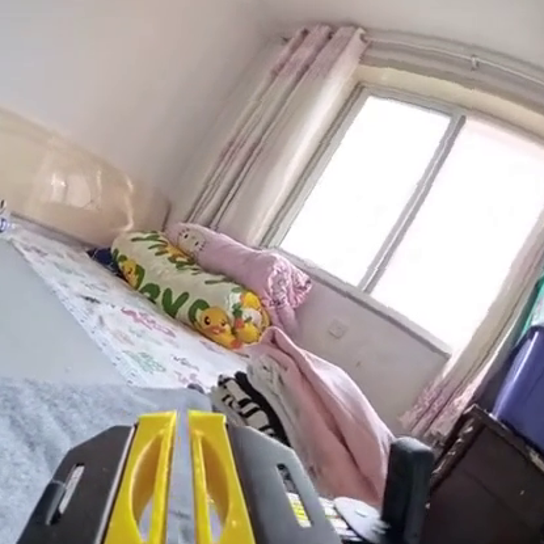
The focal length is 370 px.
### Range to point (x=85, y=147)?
3.83 m

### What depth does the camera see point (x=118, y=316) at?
1.76 m

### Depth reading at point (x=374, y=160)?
4.27 m

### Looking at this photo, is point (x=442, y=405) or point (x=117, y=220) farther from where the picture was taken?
Point (x=117, y=220)

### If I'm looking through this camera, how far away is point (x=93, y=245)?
4.03 m

